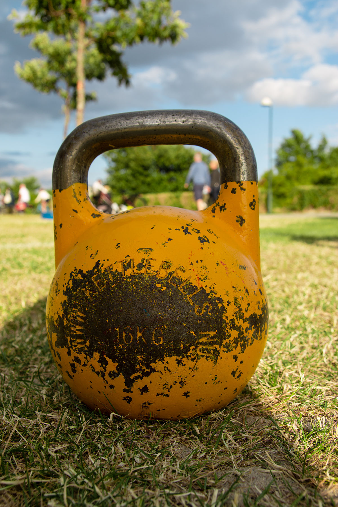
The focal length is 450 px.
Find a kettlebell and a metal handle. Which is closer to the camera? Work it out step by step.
Kettlebell: at (157, 277), depth: about 38.8 cm
Metal handle: at (154, 134), depth: about 44.9 cm
Comparison: 38.8 < 44.9
Answer: kettlebell
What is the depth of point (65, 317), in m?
0.406
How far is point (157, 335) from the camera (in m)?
0.377
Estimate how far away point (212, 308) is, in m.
0.388
